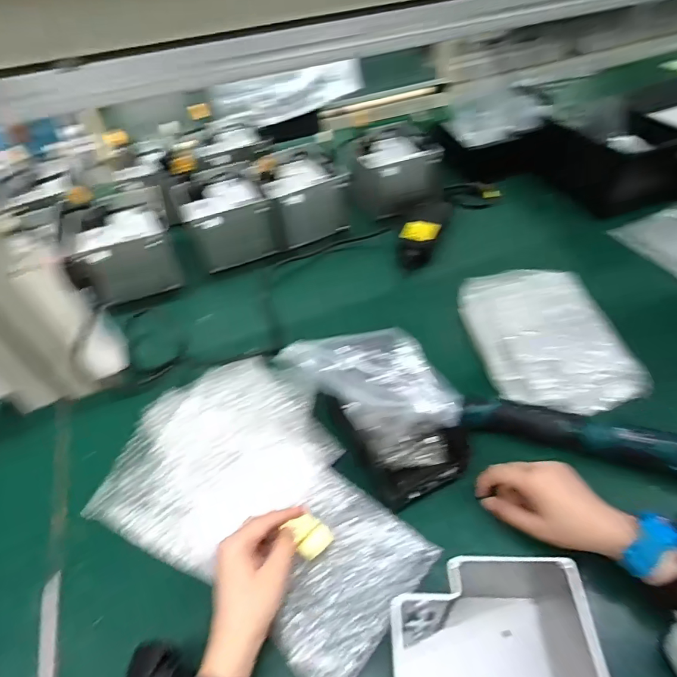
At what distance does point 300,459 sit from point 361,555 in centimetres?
11.0

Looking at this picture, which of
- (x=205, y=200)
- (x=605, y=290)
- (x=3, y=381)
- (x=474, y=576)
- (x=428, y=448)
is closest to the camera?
(x=474, y=576)

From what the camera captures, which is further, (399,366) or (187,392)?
(187,392)

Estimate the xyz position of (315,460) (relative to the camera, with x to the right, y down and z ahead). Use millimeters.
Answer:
(-23, 128, 458)

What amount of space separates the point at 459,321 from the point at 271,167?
0.429m

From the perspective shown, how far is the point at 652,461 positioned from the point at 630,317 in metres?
0.698

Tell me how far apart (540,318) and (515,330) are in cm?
3.7

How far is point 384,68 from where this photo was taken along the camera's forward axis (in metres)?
1.807

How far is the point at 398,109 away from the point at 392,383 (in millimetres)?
1740

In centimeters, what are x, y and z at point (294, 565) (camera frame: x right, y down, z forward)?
(-4.0, 20.5, 39.5)

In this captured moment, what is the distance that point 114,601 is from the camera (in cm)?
41.8

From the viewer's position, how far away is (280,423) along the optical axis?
512 millimetres

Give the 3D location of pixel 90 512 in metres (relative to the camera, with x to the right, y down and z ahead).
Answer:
(-0.263, 0.184, 0.467)

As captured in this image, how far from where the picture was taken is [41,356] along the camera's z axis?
517 mm

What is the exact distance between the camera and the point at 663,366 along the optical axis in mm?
982

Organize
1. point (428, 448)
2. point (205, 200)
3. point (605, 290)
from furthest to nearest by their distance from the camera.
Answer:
point (605, 290) > point (205, 200) > point (428, 448)

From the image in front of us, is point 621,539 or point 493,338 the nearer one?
point 621,539

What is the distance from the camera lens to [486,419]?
1.584 feet

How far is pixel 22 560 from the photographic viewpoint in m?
0.454

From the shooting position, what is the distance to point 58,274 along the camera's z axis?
46.7 cm

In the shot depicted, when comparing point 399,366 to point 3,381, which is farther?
point 3,381

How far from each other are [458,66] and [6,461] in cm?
164.2

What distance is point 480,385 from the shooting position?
1.800 ft
